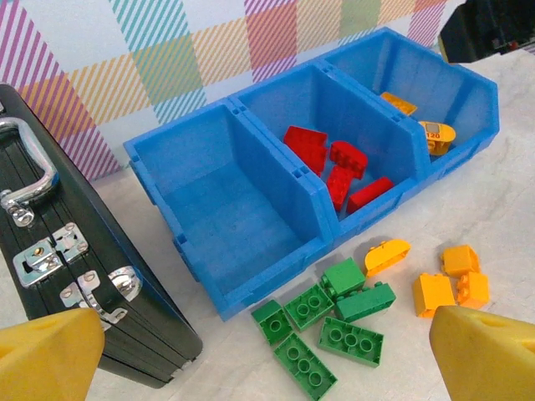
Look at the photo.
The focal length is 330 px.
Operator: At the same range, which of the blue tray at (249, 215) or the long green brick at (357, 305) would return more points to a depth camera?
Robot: The blue tray.
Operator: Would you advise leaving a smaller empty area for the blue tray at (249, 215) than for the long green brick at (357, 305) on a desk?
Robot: No.
